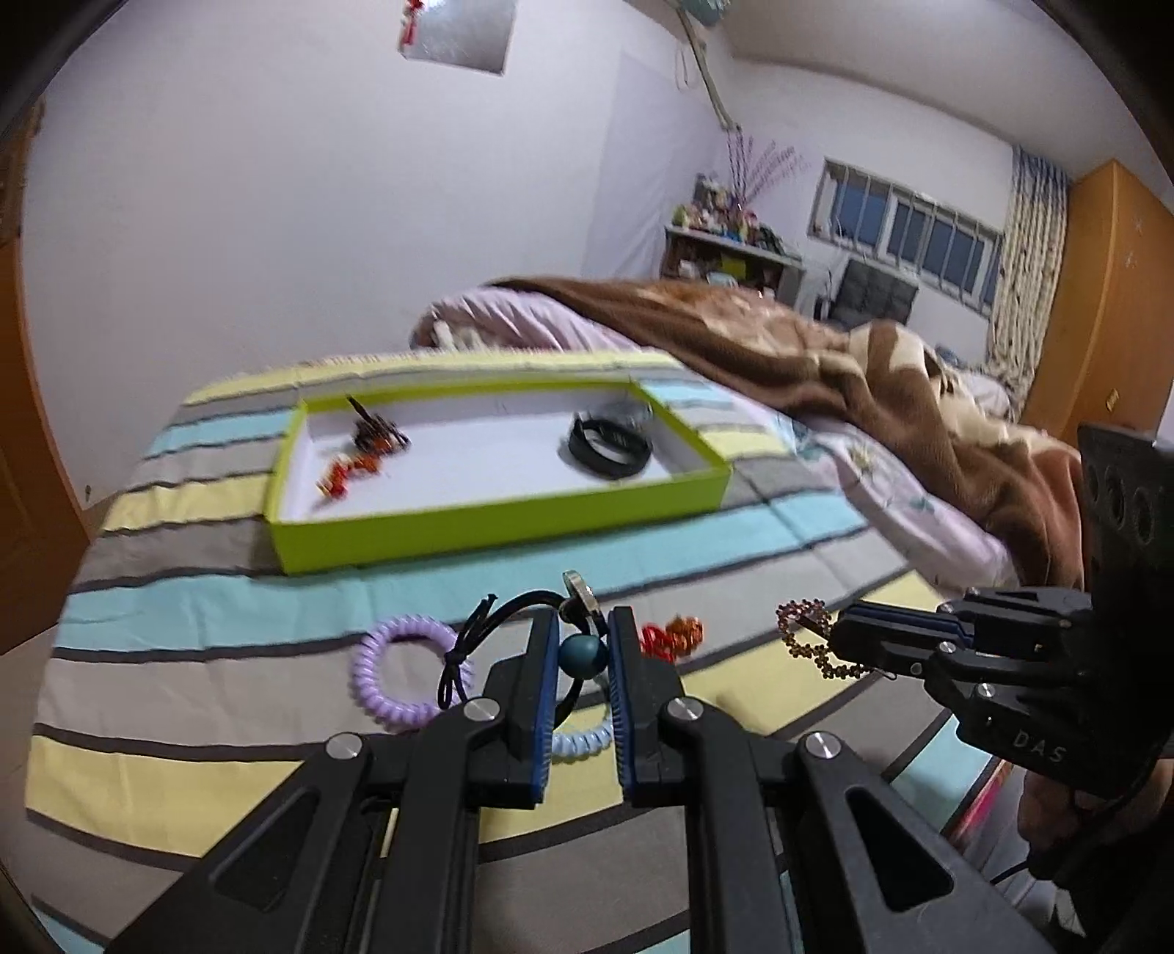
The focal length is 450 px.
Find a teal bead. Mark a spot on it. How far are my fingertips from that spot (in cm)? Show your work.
Where the fingertips would meet: pixel (578, 622), depth ≈ 13.1 cm
Teal bead: pixel (580, 654), depth ≈ 11.3 cm
Ahead = object depth − fingertip depth = 11.3 − 13.1 = -1.8 cm
Right of the fingertips ≈ 0.1 cm
Down from the fingertips ≈ 0.4 cm
Straight-line distance = √(ahead² + right² + down²) = √((-1.8)² + 0.1² + 0.4²) = 1.8 cm
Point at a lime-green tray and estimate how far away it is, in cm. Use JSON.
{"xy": [323, 538], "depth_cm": 19.6}
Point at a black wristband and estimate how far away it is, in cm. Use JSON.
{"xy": [605, 455], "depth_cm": 33.5}
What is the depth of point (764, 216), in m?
2.111
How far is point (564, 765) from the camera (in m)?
0.154
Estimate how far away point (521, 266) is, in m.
1.580
